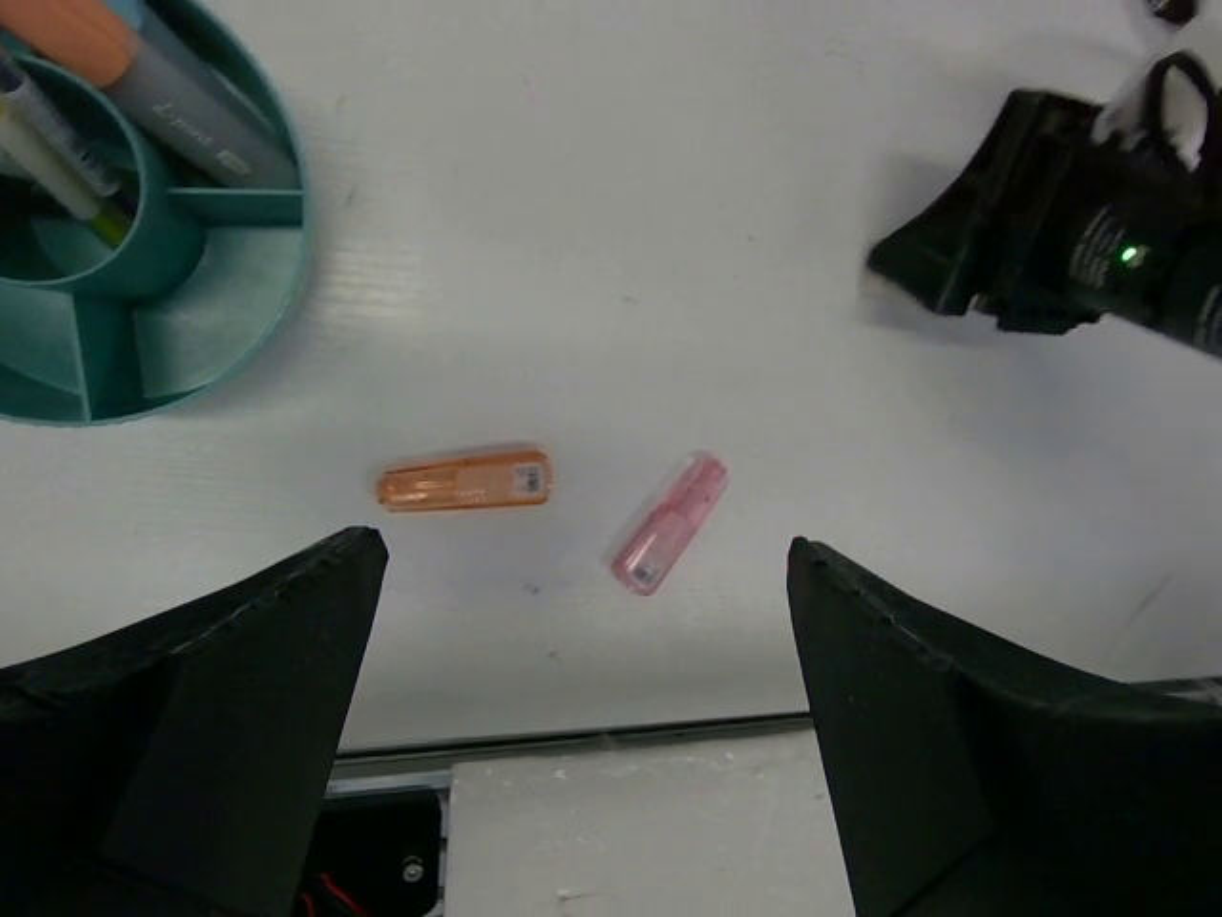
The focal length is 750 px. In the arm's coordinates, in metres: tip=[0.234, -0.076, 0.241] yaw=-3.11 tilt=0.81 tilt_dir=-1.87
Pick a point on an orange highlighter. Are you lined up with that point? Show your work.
Orange highlighter: pixel (510, 476)
Spot straight below the gripper: (445, 438)
Gap right in the image: about 0.030 m
Gap up in the image: about -0.019 m
Image right, in the arm's axes = (cos(yaw), sin(yaw)) = (cos(-3.11), sin(-3.11)) = (-1.000, -0.032)
Image up, in the arm's axes = (-sin(yaw), cos(yaw)) = (0.032, -1.000)
Move = gap right * image right + gap up * image up = 0.030 * (-1.000, -0.032) + (-0.019) * (0.032, -1.000) = (-0.031, 0.018) m
New position = tip + move = (0.234, -0.076) + (-0.031, 0.018) = (0.203, -0.058) m
Length of the move = sqrt((-0.031)^2 + 0.018^2) = 0.036 m
Lined up (within 0.02 m)? 0.036 >= 0.02, so no
